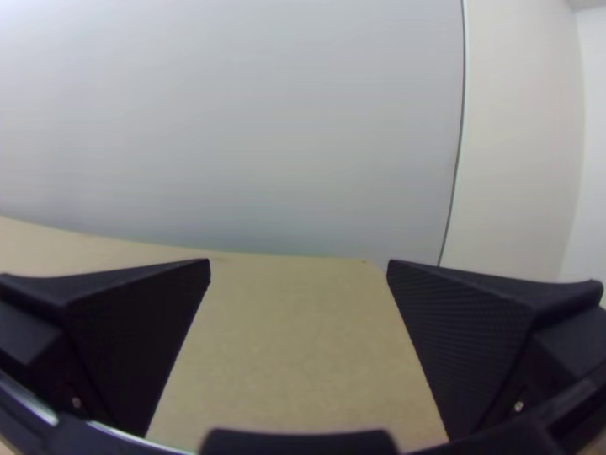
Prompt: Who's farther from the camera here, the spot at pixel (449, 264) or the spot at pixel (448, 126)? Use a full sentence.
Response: In terms of distance to the camera, between the spot at pixel (449, 264) and the spot at pixel (448, 126) the larger belongs to the spot at pixel (449, 264).

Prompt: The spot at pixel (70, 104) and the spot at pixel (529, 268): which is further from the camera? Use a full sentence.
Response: Of the spot at pixel (70, 104) and the spot at pixel (529, 268), the camera is farther from the spot at pixel (529, 268).

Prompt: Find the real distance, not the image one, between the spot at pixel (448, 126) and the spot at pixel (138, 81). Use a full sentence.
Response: The estimated distance from the spot at pixel (138, 81) to the spot at pixel (448, 126) is 765 millimeters.

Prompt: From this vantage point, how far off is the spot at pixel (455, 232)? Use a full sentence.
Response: The z-distance from the camera to the spot at pixel (455, 232) is 755 millimeters.

